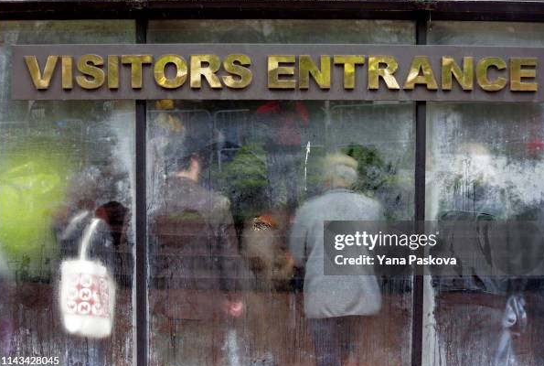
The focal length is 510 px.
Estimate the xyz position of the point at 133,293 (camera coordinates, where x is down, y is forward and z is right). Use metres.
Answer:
(1.01, 4.64, -1.27)

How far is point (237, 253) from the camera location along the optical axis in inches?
182

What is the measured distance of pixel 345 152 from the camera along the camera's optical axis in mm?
4593

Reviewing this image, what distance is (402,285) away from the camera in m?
4.62

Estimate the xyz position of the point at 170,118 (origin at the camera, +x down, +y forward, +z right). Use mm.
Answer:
(-587, 4614, -924)

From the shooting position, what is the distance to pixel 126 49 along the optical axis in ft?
14.5

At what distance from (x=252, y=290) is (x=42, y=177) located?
7.19ft

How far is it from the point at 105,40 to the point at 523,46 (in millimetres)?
3772

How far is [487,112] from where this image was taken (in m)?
4.58

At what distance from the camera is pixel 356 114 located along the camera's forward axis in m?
4.57

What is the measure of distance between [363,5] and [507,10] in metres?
1.27

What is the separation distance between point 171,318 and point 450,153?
297cm

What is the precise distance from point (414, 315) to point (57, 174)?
3.51 m

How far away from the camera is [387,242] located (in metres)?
4.60

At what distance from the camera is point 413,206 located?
459cm

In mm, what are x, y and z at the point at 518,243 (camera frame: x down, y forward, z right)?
(554, 4605, 2249)

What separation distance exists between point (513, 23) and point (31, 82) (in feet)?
14.2

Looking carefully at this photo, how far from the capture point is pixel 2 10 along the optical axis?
14.9 feet
